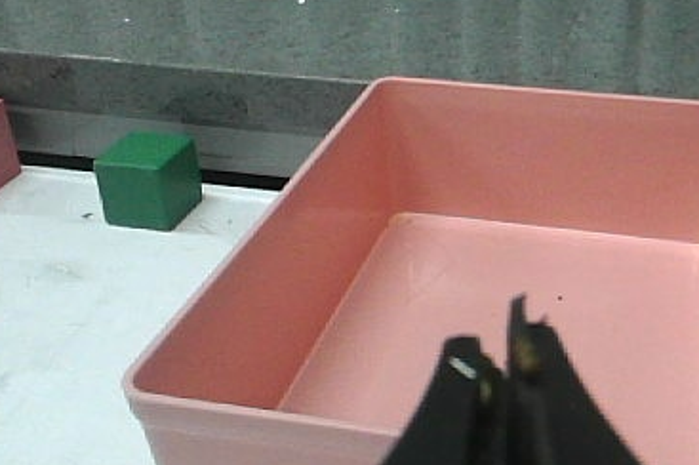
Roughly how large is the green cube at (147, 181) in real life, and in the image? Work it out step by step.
Real size ≈ 6.7 cm
Edges: (98, 181), (200, 181)
Size in pixels = 200 - 98 = 102 px
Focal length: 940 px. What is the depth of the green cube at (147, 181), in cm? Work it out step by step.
Depth = focal length · real size / size in pixels = 940 · 6.7 / 102 = 61.7 cm
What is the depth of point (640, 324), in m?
0.54
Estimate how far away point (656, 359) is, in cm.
51.5
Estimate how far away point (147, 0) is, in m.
0.79
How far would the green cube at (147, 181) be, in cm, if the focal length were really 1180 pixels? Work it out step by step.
Depth = focal length · real size / size in pixels = 1180 · 6.7 / 102 = 77.5 cm
